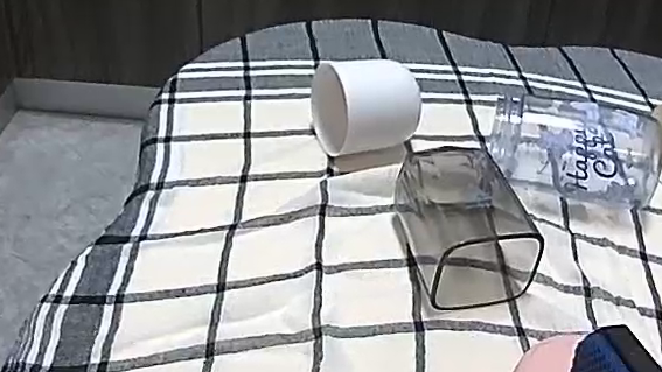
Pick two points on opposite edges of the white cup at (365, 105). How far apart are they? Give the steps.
Actual span ~ 6.5 cm
Edges: (365, 61), (367, 152)
Apparent span = sqrt((367 - 365)**2 + (152 - 61)**2) = 91 px
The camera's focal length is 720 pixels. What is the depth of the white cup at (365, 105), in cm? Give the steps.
Depth = focal length * actual span / apparent span = 720 * 6.5 / 91 = 51.4 cm
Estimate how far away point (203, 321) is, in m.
0.404
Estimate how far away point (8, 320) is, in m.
1.011
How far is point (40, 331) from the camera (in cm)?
39.3
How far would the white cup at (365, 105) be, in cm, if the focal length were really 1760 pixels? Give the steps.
Depth = focal length * actual span / apparent span = 1760 * 6.5 / 91 = 125.7 cm
